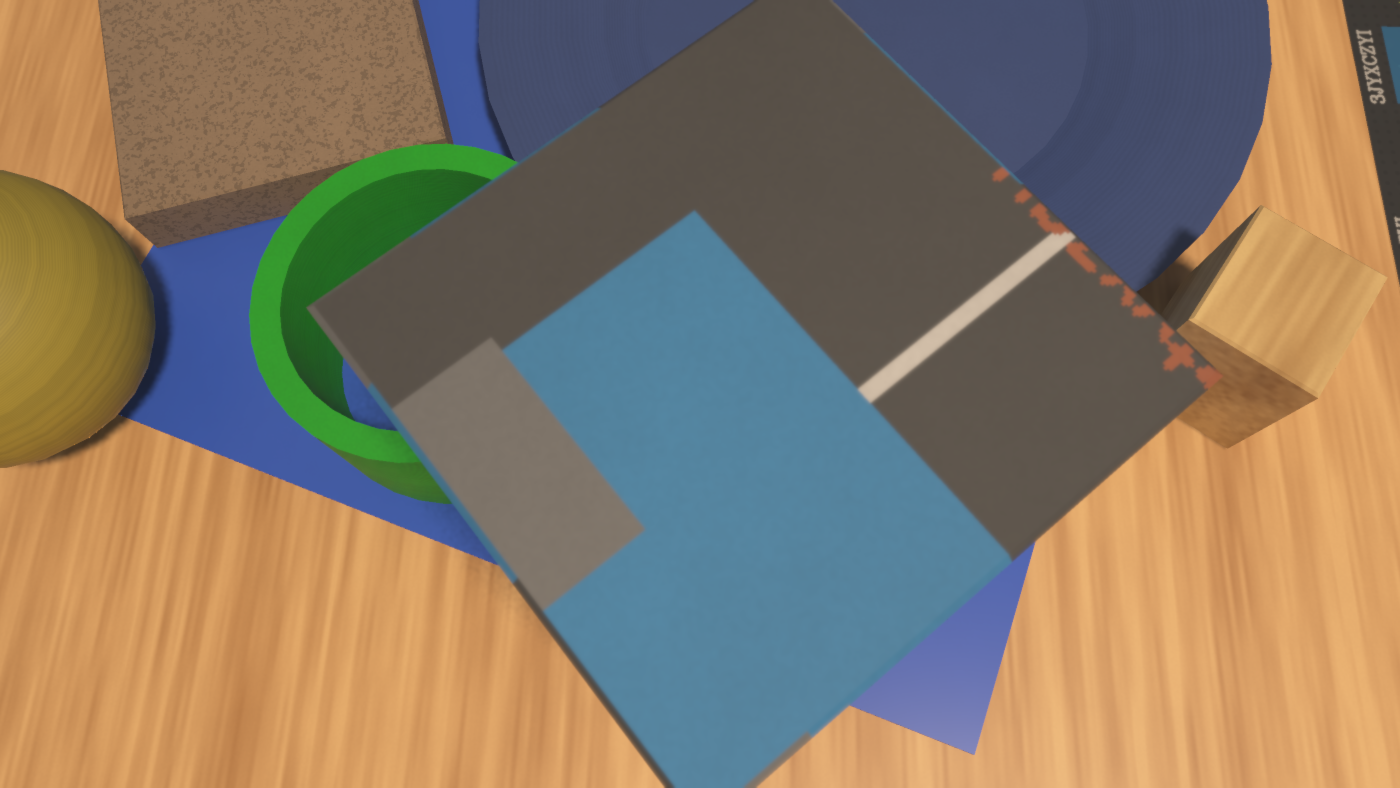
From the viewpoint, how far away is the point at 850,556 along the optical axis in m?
0.099

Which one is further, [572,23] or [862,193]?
[572,23]

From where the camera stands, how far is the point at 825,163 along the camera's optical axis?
0.113m

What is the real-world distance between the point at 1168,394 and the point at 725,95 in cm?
5.8

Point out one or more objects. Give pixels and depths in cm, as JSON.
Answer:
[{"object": "block", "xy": [1268, 322], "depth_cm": 26.5}]

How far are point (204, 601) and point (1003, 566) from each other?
0.867ft

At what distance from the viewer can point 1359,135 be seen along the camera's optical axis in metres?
0.340

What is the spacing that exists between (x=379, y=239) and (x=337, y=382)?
0.045m

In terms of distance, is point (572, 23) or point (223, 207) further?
point (572, 23)

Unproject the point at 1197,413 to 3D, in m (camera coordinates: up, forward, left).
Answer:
(-0.006, 0.300, -0.147)

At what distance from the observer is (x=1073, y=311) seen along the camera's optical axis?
0.107 metres

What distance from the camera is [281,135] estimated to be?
31.7 cm

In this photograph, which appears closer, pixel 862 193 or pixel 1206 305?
pixel 862 193

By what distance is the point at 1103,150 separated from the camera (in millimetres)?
326

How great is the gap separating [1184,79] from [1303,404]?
0.408ft

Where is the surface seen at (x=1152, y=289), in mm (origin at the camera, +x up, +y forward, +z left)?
(33, 322, -143)

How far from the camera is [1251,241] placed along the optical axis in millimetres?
273

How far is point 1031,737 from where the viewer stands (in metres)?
0.280
